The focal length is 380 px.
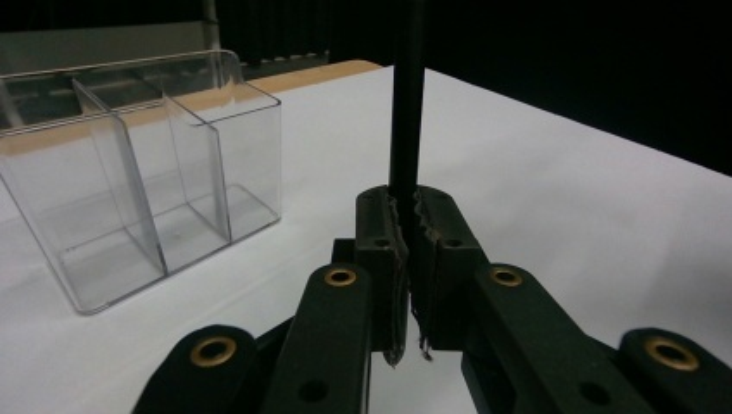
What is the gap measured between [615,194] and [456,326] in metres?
0.35

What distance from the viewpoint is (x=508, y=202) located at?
31.7cm

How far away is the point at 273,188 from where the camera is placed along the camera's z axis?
0.24 metres

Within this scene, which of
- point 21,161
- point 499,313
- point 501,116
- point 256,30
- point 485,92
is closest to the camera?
point 499,313

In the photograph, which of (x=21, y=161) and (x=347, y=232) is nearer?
(x=21, y=161)

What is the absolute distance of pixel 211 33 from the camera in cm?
159.6

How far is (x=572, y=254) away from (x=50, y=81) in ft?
1.08

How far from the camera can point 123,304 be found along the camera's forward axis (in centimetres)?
19.6

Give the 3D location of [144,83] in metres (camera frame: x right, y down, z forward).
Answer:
(-0.125, -0.070, 0.210)

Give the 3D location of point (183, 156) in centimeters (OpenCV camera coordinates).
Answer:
(-9.0, -2.5, 18.4)

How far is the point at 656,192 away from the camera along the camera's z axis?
362mm

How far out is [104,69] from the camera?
19.3cm

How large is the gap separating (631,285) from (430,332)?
239 mm

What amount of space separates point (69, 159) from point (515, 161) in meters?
0.36

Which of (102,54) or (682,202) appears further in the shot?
(102,54)

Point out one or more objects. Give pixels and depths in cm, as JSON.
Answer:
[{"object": "pen", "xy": [406, 95], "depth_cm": 9.2}, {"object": "box", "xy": [128, 199], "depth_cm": 17.5}]

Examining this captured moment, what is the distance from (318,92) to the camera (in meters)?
0.46

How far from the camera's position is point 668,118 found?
2.406ft
